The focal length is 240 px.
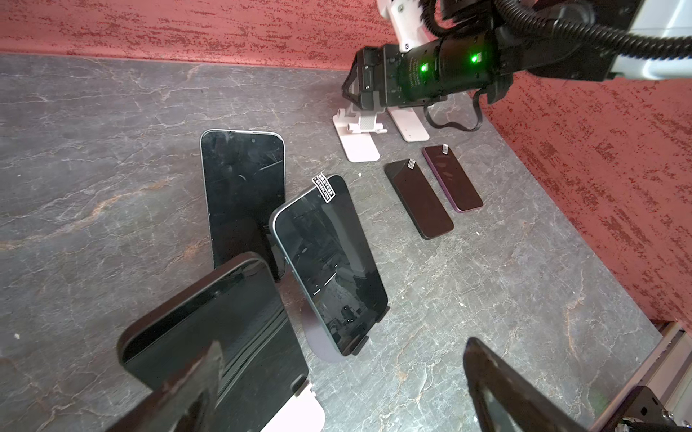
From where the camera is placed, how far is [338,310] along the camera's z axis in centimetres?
21.1

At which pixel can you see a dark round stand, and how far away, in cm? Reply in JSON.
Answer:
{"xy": [318, 344], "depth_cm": 27.9}

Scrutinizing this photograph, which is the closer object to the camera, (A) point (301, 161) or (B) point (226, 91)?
(A) point (301, 161)

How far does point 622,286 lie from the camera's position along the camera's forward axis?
0.525 meters

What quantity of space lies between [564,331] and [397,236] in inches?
11.92

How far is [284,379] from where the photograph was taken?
0.194 meters

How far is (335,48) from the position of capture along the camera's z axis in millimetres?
558

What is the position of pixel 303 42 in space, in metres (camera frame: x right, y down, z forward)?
(-0.086, -0.344, 0.520)

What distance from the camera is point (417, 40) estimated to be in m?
0.307

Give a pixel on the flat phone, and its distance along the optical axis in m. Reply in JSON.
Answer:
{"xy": [244, 188], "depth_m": 0.229}

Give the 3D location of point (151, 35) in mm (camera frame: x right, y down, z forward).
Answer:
(-330, -288, 417)

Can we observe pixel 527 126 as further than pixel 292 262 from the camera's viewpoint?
Yes

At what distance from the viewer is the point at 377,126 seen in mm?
432

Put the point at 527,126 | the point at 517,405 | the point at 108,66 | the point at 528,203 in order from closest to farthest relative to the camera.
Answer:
the point at 517,405 < the point at 108,66 < the point at 528,203 < the point at 527,126

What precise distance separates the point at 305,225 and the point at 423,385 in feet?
0.806

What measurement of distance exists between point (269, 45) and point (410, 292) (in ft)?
1.704

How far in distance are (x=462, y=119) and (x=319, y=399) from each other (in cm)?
63.7

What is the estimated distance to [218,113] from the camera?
0.404m

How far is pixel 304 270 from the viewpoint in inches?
7.25
